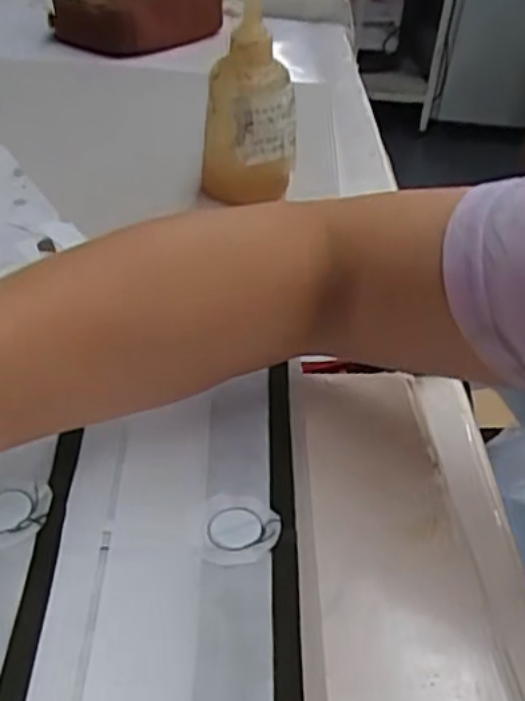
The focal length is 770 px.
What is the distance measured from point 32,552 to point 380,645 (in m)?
0.13

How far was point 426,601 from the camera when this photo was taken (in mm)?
290

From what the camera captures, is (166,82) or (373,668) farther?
(166,82)

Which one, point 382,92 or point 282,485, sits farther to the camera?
point 382,92

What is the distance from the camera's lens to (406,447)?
352mm

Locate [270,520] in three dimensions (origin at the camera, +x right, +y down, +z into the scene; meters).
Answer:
(0.003, 0.069, 0.310)

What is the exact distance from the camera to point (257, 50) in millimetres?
532

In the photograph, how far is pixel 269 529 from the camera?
307 mm

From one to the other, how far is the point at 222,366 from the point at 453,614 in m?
0.13

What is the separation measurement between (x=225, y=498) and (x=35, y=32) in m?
0.72

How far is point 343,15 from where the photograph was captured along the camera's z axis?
3.835ft

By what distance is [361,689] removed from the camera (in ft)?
0.85

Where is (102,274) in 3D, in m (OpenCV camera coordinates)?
(-0.056, -0.027, 0.273)

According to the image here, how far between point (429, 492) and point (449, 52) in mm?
2525

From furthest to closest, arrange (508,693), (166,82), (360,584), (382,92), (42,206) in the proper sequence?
(382,92) > (166,82) > (42,206) > (360,584) > (508,693)

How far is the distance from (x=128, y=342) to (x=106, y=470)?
7.3 cm

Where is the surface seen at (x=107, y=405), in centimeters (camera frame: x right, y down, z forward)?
(-6.0, 2.1, 29.7)

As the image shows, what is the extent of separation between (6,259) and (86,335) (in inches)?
9.81

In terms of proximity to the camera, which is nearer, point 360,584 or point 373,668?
point 373,668

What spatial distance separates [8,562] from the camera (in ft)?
0.94

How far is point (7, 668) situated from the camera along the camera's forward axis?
255 millimetres

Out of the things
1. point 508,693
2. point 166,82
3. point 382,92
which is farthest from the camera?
point 382,92

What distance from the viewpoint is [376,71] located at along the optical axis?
2411mm
